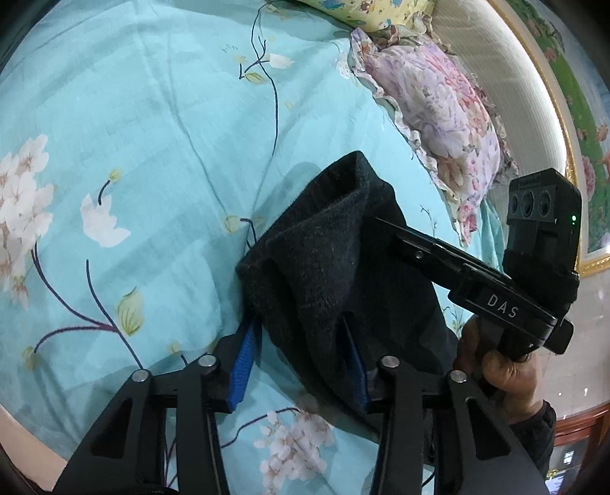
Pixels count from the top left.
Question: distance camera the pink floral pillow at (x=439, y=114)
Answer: 0.288 meters

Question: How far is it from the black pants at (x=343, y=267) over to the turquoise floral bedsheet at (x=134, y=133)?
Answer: 0.115 meters

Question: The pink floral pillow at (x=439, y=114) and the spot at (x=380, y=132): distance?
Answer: 0.163 meters

